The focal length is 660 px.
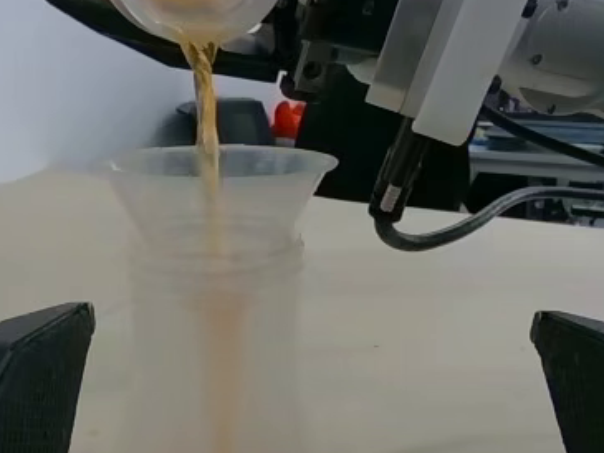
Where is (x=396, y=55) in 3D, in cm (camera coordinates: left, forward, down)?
(-2.6, 18.7, -4.7)

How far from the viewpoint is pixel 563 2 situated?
214 mm

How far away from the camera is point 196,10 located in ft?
0.621

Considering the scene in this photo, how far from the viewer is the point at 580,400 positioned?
8.8 centimetres

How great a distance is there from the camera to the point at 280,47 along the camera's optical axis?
0.239 m

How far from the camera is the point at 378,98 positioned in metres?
0.196

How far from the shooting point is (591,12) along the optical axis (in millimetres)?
217

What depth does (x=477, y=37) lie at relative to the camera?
0.590 feet

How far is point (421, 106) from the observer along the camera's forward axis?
0.622ft

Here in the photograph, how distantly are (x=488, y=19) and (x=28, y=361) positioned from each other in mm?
150

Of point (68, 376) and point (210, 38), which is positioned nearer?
point (68, 376)

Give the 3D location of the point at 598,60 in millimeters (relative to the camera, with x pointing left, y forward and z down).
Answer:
(-99, 228, -55)

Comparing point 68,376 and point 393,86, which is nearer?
point 68,376

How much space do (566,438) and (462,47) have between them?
0.119 meters

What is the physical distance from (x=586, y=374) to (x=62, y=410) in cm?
7.0
